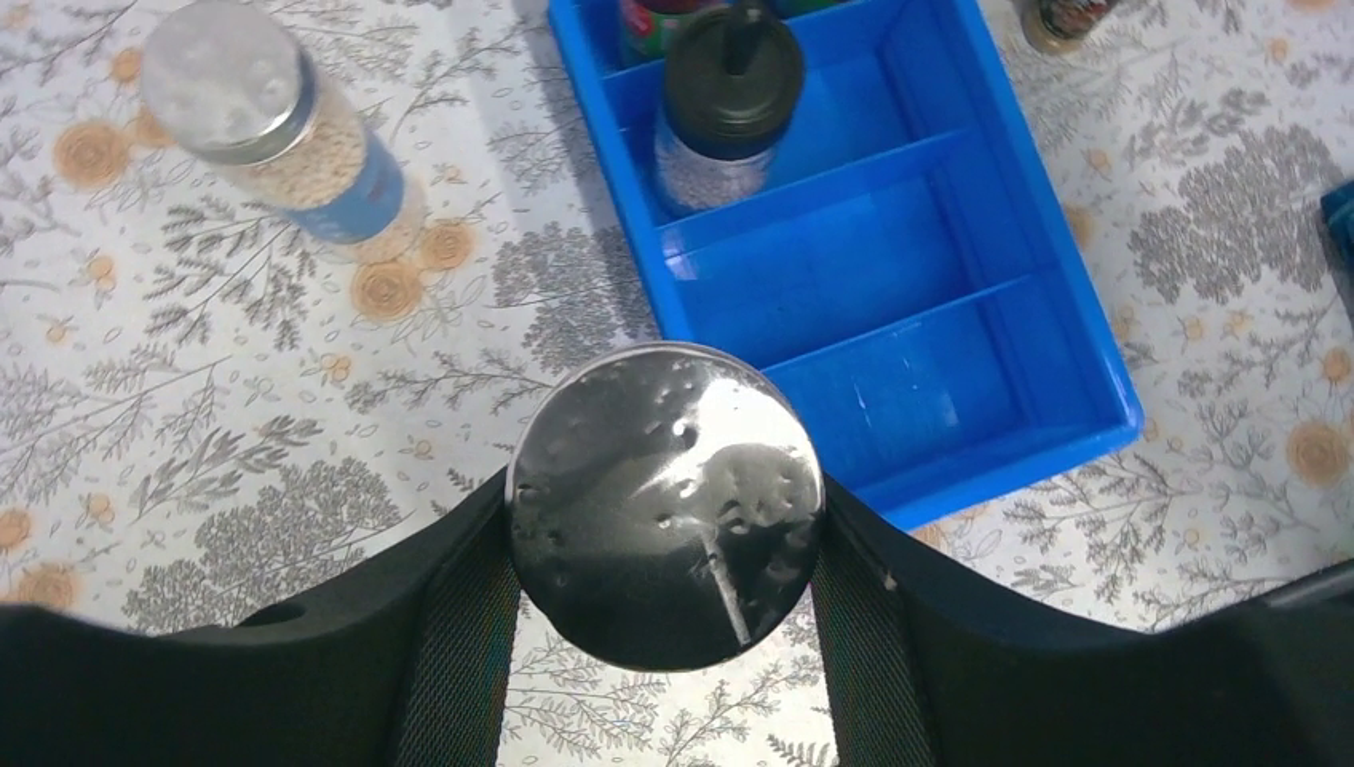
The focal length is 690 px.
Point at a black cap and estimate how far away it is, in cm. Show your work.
Pixel: (735, 56)
Edges: (665, 79), (803, 79)
Apparent span = 803 - 665 = 138 px
True span ≈ 6.0 cm
Distance from the camera = focal length · true span / apparent span = 690 · 6.0 / 138 = 30.0 cm
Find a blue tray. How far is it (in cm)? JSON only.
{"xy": [886, 280], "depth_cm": 40.0}
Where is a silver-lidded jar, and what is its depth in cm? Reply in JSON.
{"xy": [241, 96], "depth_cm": 24.1}
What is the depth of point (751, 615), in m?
0.117
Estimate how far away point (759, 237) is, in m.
0.398
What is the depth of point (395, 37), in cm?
40.1
